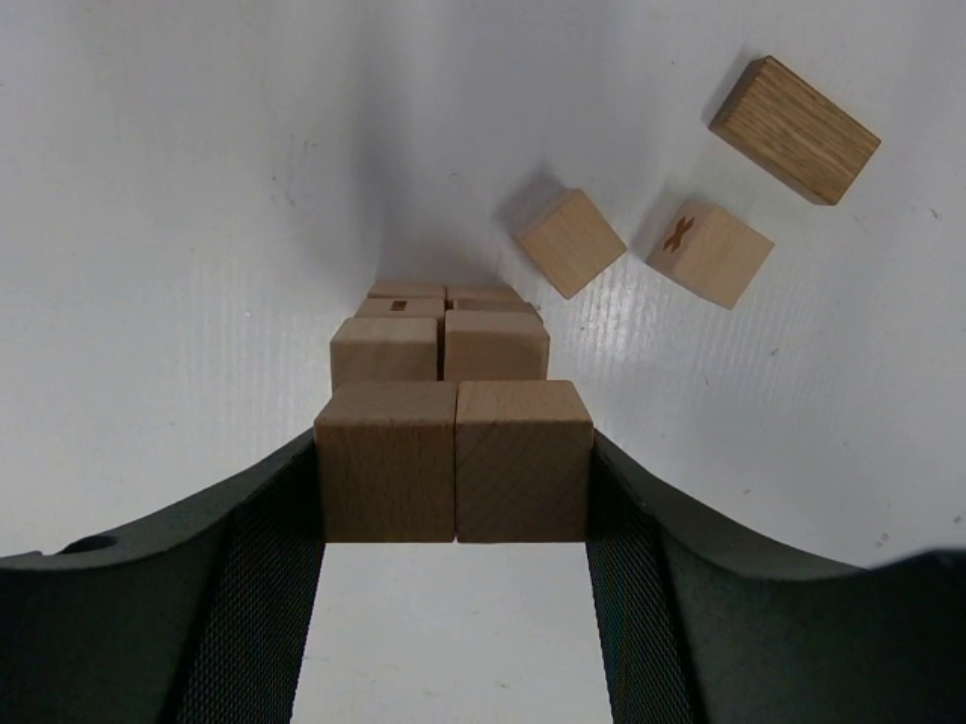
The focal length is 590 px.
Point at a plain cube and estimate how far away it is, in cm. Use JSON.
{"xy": [524, 433], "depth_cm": 12.7}
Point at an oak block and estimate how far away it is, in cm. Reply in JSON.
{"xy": [776, 119], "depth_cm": 22.5}
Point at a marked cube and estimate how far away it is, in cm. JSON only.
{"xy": [384, 433], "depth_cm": 12.6}
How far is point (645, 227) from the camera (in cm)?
24.8
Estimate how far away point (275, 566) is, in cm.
10.3
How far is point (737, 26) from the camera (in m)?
0.227
